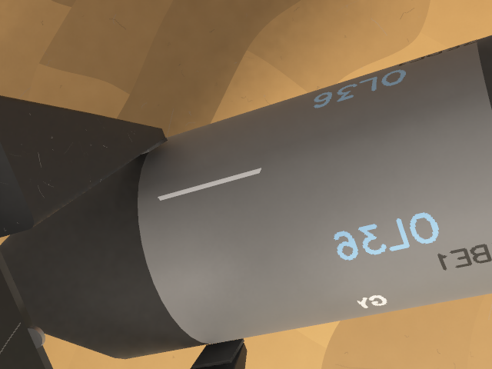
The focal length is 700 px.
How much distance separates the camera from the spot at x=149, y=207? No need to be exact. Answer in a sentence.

The z-distance from the camera to the spot at x=149, y=207 is 22 cm.

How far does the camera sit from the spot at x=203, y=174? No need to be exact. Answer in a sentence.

From where the picture was taken, the spot at x=203, y=174 is about 22 cm away.

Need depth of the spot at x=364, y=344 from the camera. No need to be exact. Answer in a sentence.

Measured from the camera, the spot at x=364, y=344 is 33 cm away.

